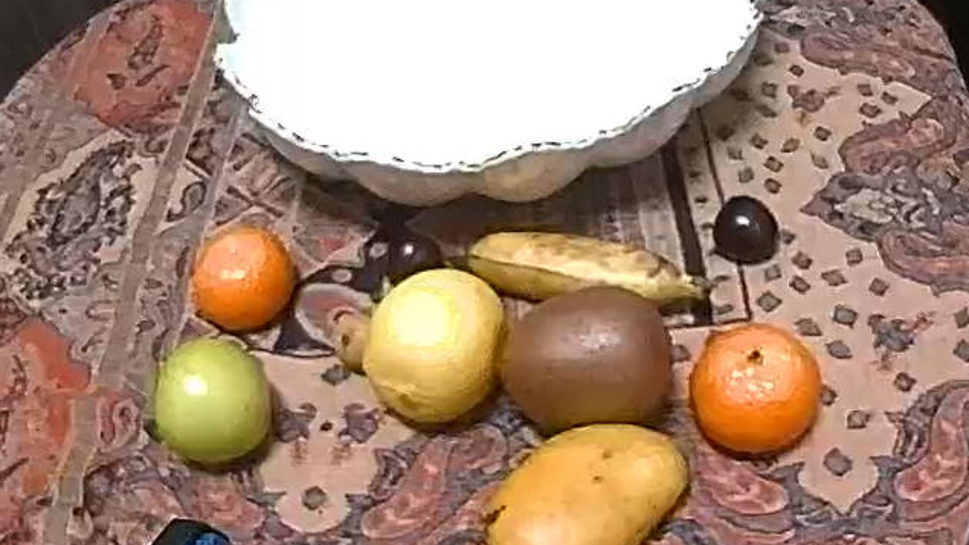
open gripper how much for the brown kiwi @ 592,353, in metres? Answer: 0.061 m
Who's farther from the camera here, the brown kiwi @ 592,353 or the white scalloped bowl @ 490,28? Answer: the white scalloped bowl
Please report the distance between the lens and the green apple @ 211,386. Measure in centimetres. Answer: 32.9 cm
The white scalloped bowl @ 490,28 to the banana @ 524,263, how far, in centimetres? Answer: 19.4 cm
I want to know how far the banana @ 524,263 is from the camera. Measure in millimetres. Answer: 388 mm
